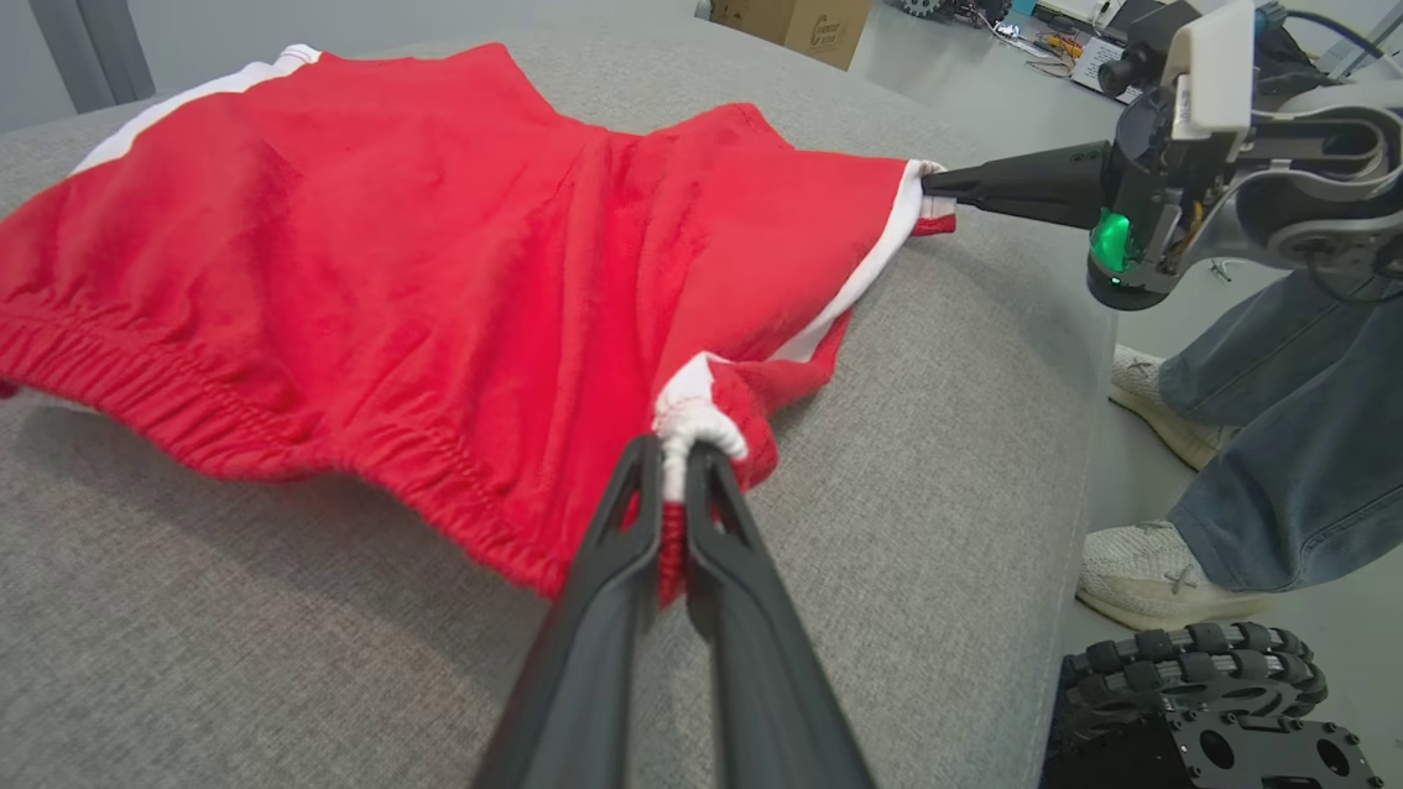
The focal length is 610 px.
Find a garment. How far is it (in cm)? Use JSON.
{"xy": [375, 276], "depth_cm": 16.7}
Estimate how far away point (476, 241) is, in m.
0.183
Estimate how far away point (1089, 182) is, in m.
0.238
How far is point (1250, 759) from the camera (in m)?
0.334
